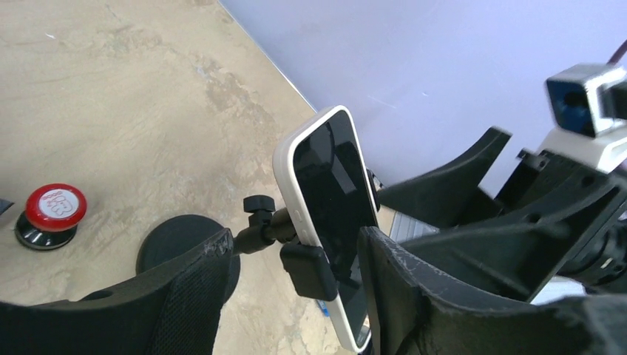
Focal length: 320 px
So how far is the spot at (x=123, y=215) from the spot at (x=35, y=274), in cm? About 8 centimetres.
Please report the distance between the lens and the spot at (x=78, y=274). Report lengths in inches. About 11 inches.
